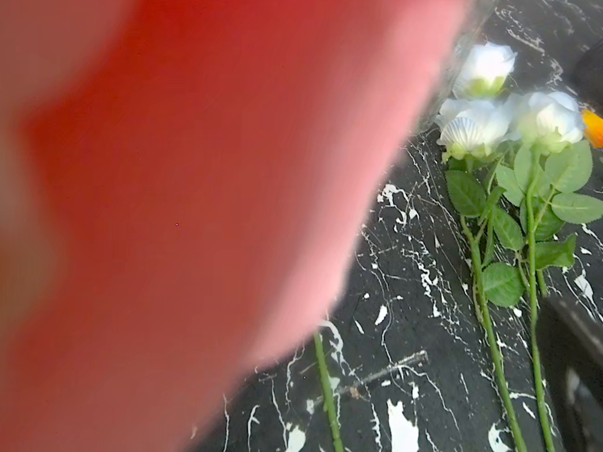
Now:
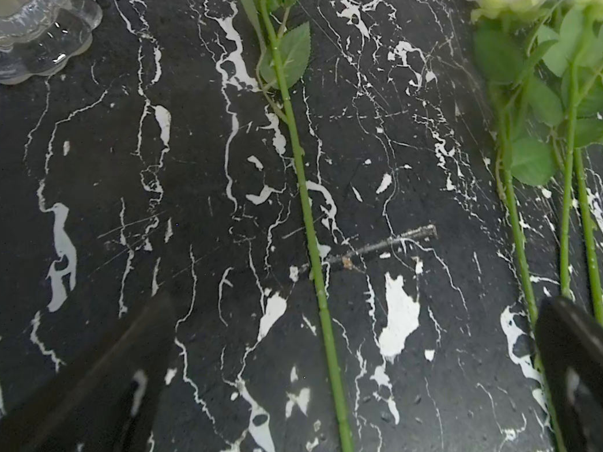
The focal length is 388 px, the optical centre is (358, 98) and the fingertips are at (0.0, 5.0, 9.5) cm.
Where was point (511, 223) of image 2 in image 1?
[490, 343]
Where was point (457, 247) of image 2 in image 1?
[446, 370]
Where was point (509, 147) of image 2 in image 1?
[481, 274]
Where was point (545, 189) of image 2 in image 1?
[516, 309]
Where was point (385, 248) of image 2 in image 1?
[385, 376]
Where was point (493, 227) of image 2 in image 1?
[475, 348]
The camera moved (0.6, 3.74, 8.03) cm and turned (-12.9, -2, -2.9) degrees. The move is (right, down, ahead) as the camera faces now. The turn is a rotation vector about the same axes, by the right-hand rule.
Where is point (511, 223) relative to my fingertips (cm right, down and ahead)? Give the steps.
Match in image 1: (490, 343)
Lens distortion: small
Corrected for the turn = (490, 343) rotated by (12.9, 2, 2.9) degrees = (481, 242)
Disparity in x = 481 - 511 = -30 px
Pixels from centre = 481 - 358 = 123 px
Depth = (focal length · move right - pixels from centre · move ahead) / disparity = (388 · 0.6 - 123 · 8.03) / (-30) = (232.8 - 987.69) / (-30) = -754.89 / (-30) = 25.2 cm
Right of the camera ≈ 10.0 cm
Down from the camera ≈ 7.6 cm
From the fingertips = (right, down, depth) - fingertips = (10.0, 7.6, 25.2) - (0.0, 5.0, 9.5) = (10.0, 2.6, 15.7) cm
Between the fingers? no
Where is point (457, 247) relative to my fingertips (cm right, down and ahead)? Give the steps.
Match in image 1: (446, 370)
Lens distortion: small, but non-square pixels can throw off triangulation
Depth ≈ 25.4 cm
Right of the camera ≈ 6.5 cm
Down from the camera ≈ 9.2 cm
From the fingertips = (right, down, depth) - fingertips = (6.5, 9.2, 25.4) - (0.0, 5.0, 9.5) = (6.5, 4.2, 15.9) cm
Between the fingers? no
